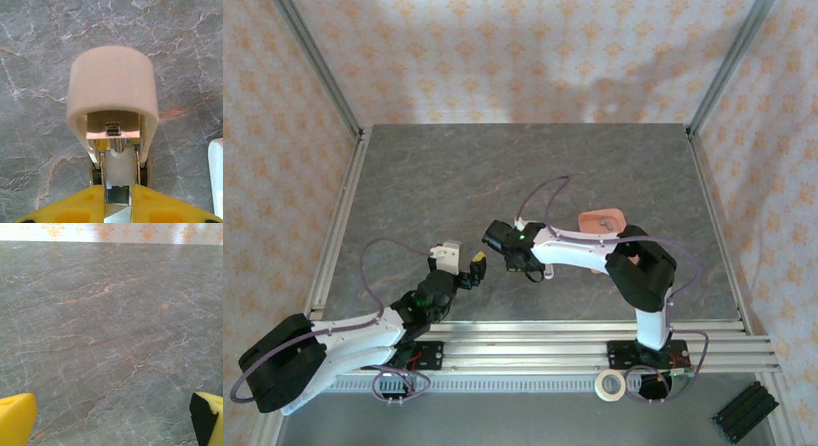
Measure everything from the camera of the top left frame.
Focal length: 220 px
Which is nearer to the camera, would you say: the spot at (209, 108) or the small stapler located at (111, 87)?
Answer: small stapler located at (111, 87)
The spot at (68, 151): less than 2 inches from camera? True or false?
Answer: False
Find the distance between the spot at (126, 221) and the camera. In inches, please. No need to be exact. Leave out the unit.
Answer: 4
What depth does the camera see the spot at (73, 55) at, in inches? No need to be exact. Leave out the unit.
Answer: 5
